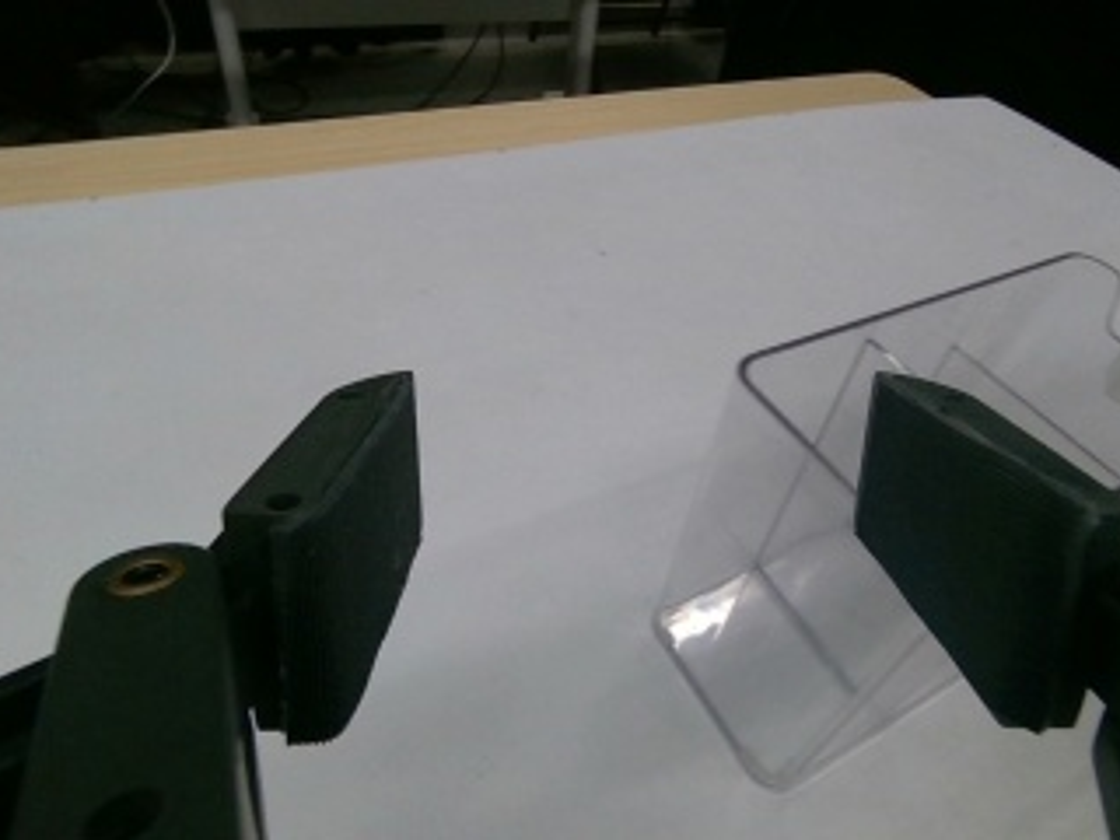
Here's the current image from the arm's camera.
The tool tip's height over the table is 12 centimeters.
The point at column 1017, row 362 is 7 centimeters above the table.
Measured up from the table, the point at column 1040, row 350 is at 8 centimeters.
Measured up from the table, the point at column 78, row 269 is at 0 centimeters.
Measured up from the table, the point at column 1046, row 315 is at 9 centimeters.
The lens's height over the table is 20 centimeters.
